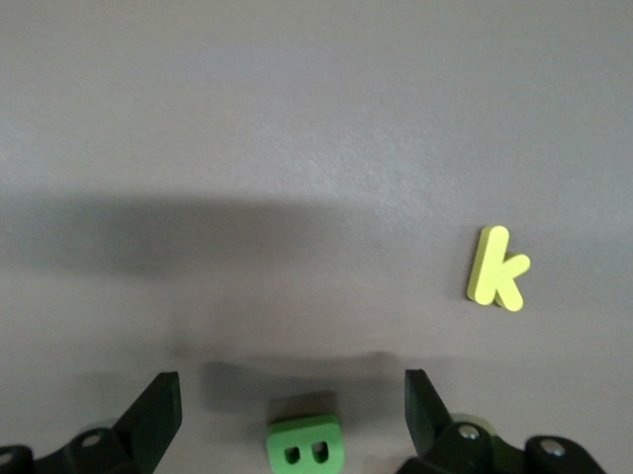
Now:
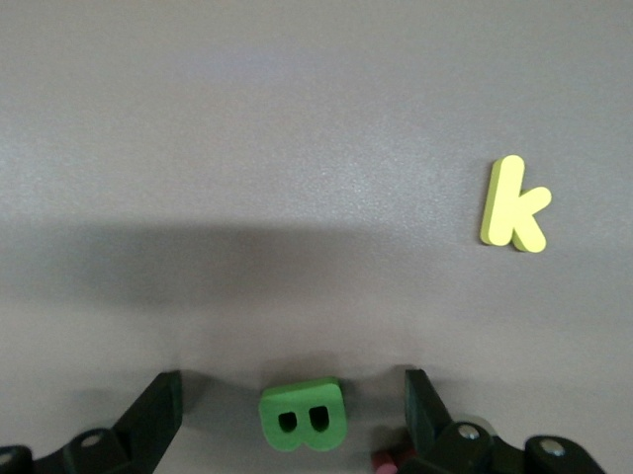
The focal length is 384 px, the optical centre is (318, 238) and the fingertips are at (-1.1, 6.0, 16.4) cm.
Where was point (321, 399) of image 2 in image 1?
[321, 435]
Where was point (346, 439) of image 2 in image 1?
[343, 468]
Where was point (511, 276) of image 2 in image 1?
[492, 328]
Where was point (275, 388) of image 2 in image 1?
[280, 424]
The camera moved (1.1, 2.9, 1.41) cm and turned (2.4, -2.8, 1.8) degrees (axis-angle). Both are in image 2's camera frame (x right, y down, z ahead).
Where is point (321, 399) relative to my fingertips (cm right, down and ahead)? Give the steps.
In image 1: (321, 435)
Lens distortion: small
Without the rotation = (321, 435) rotated by (-2.4, 2.8, -1.8) degrees = (347, 456)
Disparity in y = 456 − 399 = 57 px
Pixels from centre = 456 − 238 = 218 px
Depth = (focal length × move down − pixels from centre × move ahead) / disparity = (384 × 2.9 − 218 × 1.41) / 57 = (1113.6 − 307.38) / 57 = 806.22 / 57 = 14.1 cm
Right of the camera = (x − centre x) × depth / focal length = (321 − 318) × 14.1 / 384 = 0.1 cm
Down from the camera = (y − centre y) × depth / focal length = (399 − 238) × 14.1 / 384 = 5.9 cm
From the fingertips = (right, down, depth) − fingertips = (0.1, 5.9, 14.1) − (-1.1, 6.0, 16.4) = (1.2, -0.1, -2.3) cm
If I closed now, would that point be between the fingertips? yes
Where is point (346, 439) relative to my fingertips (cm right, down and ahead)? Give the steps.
In image 1: (343, 468)
Lens distortion: small
Without the rotation = (343, 468) rotated by (-2.4, 2.8, -1.8) degrees = (371, 490)
Disparity in y = 490 − 439 = 51 px
Pixels from centre = 490 − 238 = 252 px
Depth = (focal length × move down − pixels from centre × move ahead) / disparity = (384 × 2.9 − 252 × 1.41) / 51 = (1113.6 − 355.32) / 51 = 758.28 / 51 = 14.9 cm
Right of the camera = (x − centre x) × depth / focal length = (346 − 318) × 14.9 / 384 = 1.1 cm
Down from the camera = (y − centre y) × depth / focal length = (439 − 238) × 14.9 / 384 = 7.8 cm
From the fingertips = (right, down, depth) − fingertips = (1.1, 7.8, 14.9) − (-1.1, 6.0, 16.4) = (2.2, 1.8, -1.5) cm
If I closed now, would that point be between the fingertips? maybe
